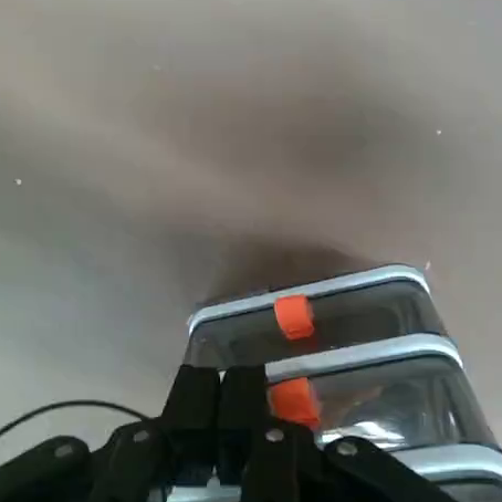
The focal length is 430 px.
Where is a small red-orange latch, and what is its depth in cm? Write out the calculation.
Pixel: (292, 316)
Edges: (289, 296), (299, 338)
Span in the image = sqrt((299 - 289)^2 + (338 - 296)^2) = 43 px
Physical span ≈ 2.0 cm
Depth = focal length * physical span / span in the image = 430 * 2.0 / 43 = 20.0 cm
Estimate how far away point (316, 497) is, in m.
0.094
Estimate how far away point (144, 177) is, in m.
0.196
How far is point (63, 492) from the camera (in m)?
0.093
